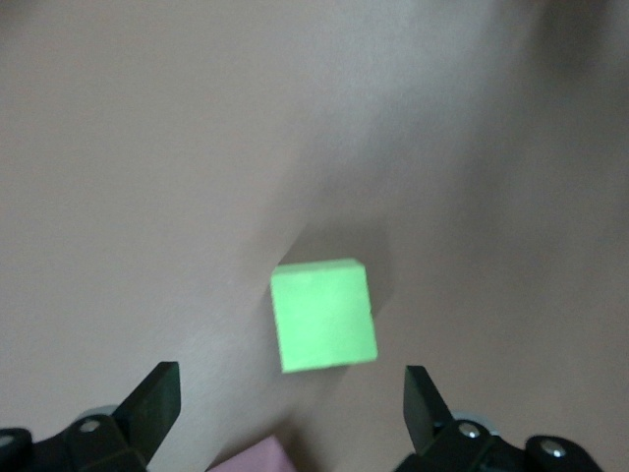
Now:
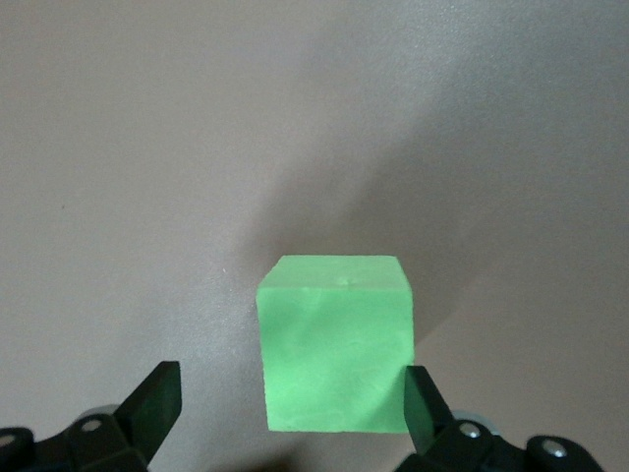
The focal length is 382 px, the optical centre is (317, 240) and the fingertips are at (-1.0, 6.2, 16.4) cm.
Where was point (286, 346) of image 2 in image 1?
[293, 310]
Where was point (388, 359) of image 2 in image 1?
[356, 312]
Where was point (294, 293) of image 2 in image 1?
[294, 277]
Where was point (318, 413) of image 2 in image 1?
[315, 355]
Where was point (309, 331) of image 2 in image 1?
[305, 300]
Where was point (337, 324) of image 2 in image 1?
[322, 293]
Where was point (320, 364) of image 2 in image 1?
[314, 320]
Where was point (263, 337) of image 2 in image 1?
[278, 305]
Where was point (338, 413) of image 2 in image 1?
[328, 353]
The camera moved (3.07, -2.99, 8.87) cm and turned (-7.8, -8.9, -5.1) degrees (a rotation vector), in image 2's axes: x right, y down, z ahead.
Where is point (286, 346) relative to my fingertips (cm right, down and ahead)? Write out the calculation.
Same point in image 1: (293, 310)
Lens distortion: small
With the camera's turn undone = (293, 310) rotated by (7.8, 8.9, 5.1) degrees = (349, 258)
Parallax in y = 258 − 346 = -88 px
Pixels from centre = 258 − 240 = 18 px
Depth = (focal length × move down − pixels from centre × move ahead) / parallax = (382 × (-2.99) − 18 × 8.87) / (-88) = (-1142.18 − 159.66) / (-88) = -1301.84 / (-88) = 14.8 cm
Right of the camera = (x − centre x) × depth / focal length = (286 − 317) × 14.8 / 382 = -1.2 cm
Down from the camera = (y − centre y) × depth / focal length = (346 − 240) × 14.8 / 382 = 4.1 cm
Offset = (right, down, depth) − fingertips = (-1.2, 4.1, 14.8) − (-1.0, 6.2, 16.4) = (-0.2, -2.1, -1.6) cm
Would closing now pinch that exact spot? no
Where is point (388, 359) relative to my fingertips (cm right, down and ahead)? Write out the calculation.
Same point in image 1: (356, 312)
Lens distortion: small
With the camera's turn undone = (356, 312) rotated by (7.8, 8.9, 5.1) degrees = (412, 266)
Parallax in y = 266 − 359 = -93 px
Pixels from centre = 266 − 240 = 26 px
Depth = (focal length × move down − pixels from centre × move ahead) / parallax = (382 × (-2.99) − 26 × 8.87) / (-93) = (-1142.18 − 230.62) / (-93) = -1372.8 / (-93) = 14.8 cm
Right of the camera = (x − centre x) × depth / focal length = (388 − 317) × 14.8 / 382 = 2.8 cm
Down from the camera = (y − centre y) × depth / focal length = (359 − 240) × 14.8 / 382 = 4.6 cm
Offset = (right, down, depth) − fingertips = (2.8, 4.6, 14.8) − (-1.0, 6.2, 16.4) = (3.8, -1.6, -1.6) cm
Would closing now pinch that exact spot? maybe
